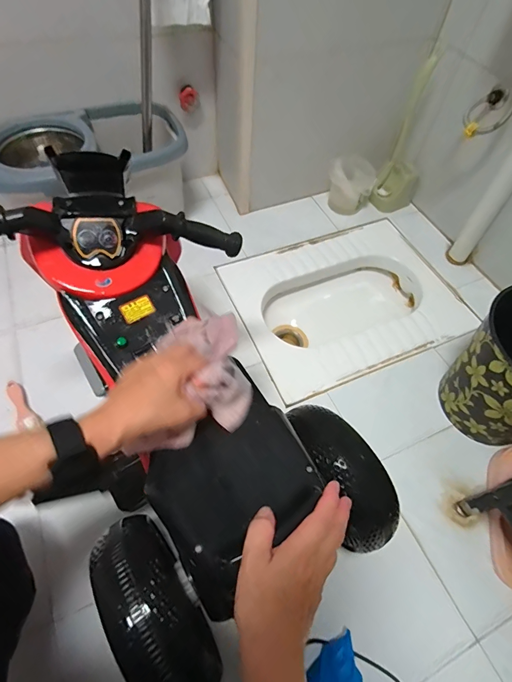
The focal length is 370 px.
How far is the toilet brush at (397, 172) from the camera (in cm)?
102.0
